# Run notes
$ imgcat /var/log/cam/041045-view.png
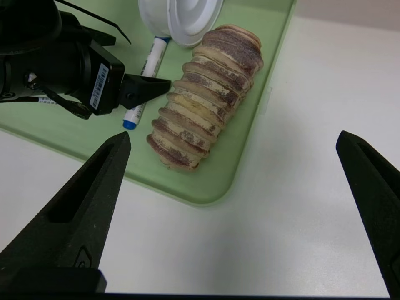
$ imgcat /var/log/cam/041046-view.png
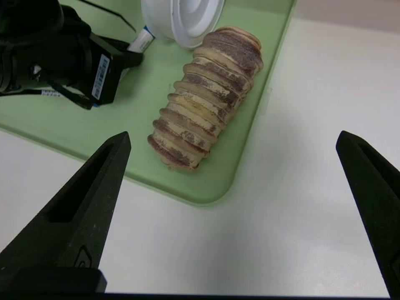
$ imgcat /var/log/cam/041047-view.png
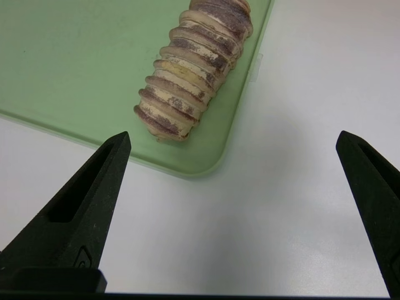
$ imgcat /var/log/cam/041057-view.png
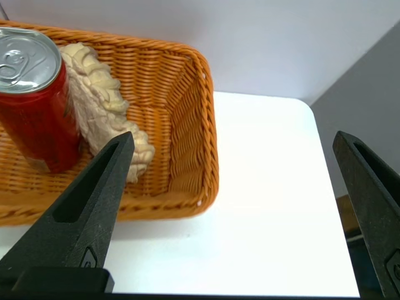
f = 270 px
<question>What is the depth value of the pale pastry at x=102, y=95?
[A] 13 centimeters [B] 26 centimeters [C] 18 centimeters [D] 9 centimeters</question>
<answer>[B]</answer>
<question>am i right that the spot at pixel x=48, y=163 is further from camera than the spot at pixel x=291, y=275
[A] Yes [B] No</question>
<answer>[B]</answer>
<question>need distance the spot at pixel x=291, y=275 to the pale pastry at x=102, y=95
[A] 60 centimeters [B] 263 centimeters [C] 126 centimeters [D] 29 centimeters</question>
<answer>[D]</answer>
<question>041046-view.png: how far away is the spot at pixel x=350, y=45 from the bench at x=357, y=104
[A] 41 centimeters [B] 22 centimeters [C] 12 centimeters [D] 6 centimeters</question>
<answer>[D]</answer>
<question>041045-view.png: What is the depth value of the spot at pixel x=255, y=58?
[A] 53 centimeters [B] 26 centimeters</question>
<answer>[B]</answer>
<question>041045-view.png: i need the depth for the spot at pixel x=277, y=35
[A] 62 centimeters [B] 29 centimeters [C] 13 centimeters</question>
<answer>[B]</answer>
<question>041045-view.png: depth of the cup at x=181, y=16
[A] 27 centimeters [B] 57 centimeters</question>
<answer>[A]</answer>
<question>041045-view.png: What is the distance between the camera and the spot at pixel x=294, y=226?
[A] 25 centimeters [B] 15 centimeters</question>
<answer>[A]</answer>
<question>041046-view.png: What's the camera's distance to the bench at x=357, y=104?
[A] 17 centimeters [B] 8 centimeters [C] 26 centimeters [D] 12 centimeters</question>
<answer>[C]</answer>
